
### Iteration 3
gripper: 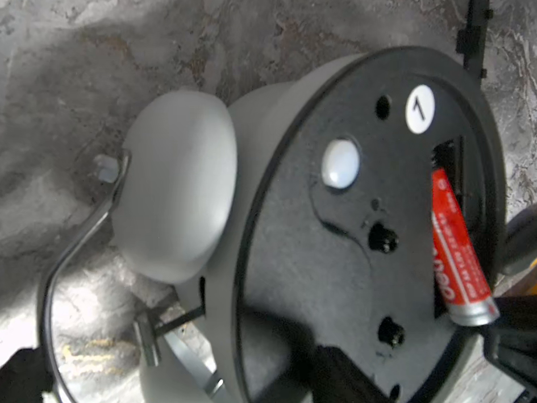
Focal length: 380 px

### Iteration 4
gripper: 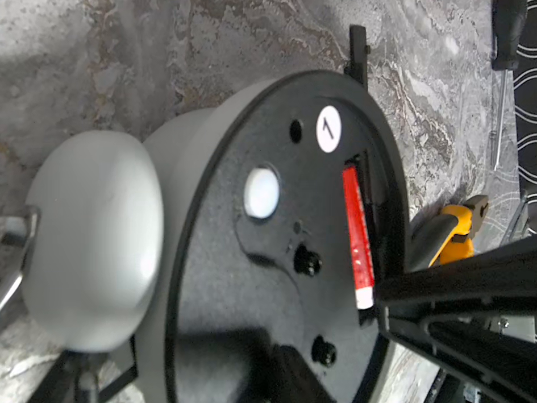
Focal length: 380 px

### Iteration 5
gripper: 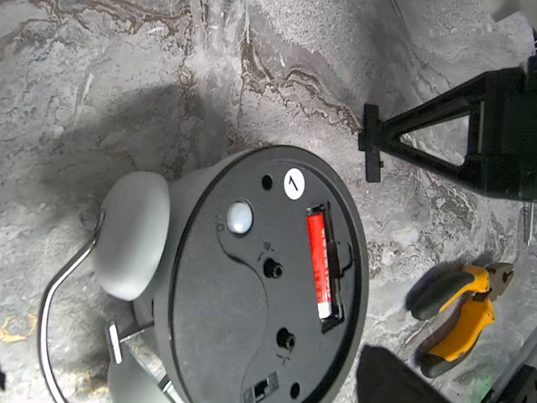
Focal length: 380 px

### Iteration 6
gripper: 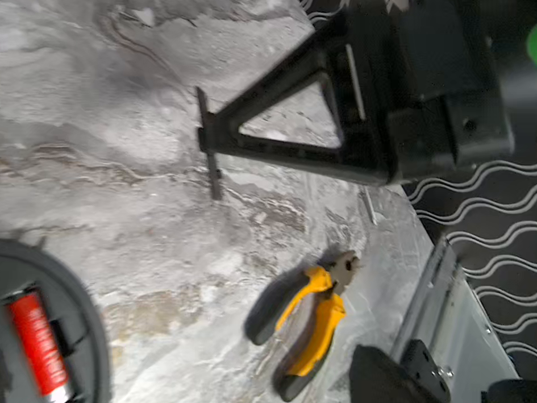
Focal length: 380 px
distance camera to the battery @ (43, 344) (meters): 0.158
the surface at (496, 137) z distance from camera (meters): 0.158
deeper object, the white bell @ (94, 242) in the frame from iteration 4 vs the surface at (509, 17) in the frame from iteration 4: surface at (509, 17) in the frame from iteration 4
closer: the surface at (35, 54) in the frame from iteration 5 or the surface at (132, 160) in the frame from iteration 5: surface at (35, 54) in the frame from iteration 5
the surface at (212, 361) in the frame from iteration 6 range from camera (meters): 0.287
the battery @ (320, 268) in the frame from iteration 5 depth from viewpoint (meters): 0.196
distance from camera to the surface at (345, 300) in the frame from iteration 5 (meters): 0.209
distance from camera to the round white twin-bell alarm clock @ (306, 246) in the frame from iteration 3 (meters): 0.099
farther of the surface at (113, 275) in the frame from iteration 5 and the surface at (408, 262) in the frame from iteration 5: surface at (408, 262) in the frame from iteration 5
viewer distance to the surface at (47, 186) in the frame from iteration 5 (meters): 0.150
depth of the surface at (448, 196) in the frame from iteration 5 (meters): 0.402
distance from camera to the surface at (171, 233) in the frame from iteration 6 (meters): 0.286
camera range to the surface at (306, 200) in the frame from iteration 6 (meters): 0.428
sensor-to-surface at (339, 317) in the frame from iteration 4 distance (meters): 0.134
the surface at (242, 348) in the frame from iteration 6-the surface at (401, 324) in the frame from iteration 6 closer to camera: surface at (242, 348) in the frame from iteration 6
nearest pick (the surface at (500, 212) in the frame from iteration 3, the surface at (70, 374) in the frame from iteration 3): surface at (70, 374) in the frame from iteration 3
